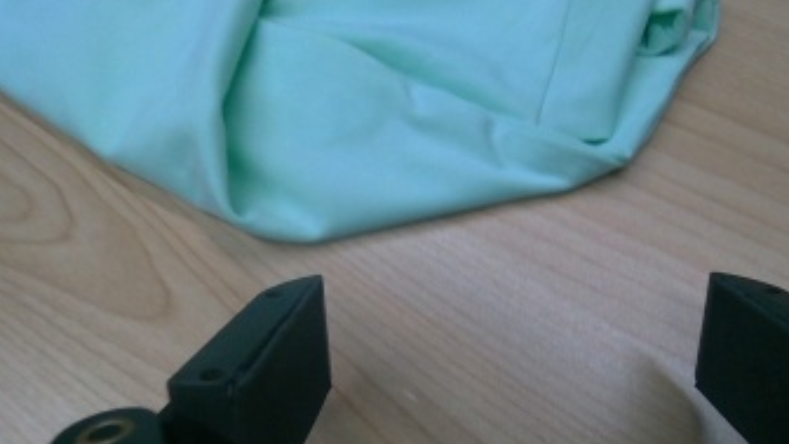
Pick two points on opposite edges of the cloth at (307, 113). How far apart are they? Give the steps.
Real size ≈ 17.3 cm
Edges: (38, 113), (661, 113)
Size in pixels = 661 - 38 = 623 px
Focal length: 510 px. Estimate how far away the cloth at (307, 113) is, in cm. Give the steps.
Depth = focal length · real size / size in pixels = 510 · 17.3 / 623 = 14.2 cm
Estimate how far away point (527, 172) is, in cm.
12.8
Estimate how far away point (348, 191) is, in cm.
12.4
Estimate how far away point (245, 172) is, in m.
0.127
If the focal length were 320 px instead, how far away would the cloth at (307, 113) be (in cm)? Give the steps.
Depth = focal length · real size / size in pixels = 320 · 17.3 / 623 = 8.9 cm
